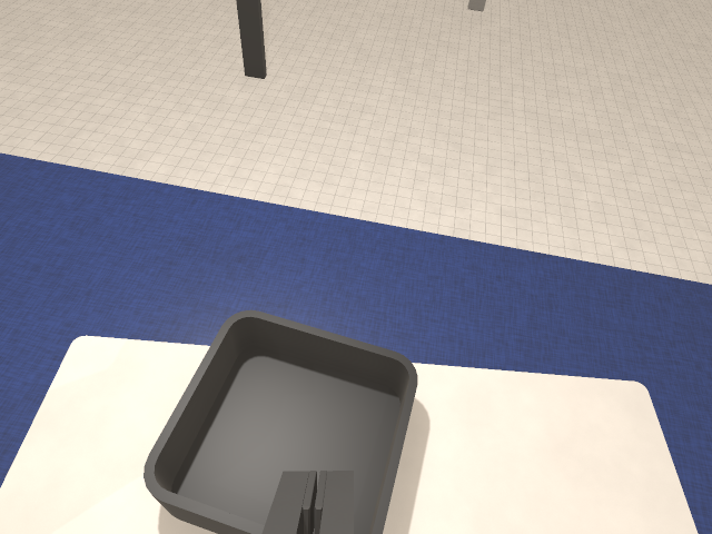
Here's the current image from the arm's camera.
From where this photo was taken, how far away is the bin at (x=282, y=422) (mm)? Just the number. 445
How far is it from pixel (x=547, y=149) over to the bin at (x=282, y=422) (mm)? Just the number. 1670
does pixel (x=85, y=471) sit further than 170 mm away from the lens yes
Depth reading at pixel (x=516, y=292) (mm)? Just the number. 566
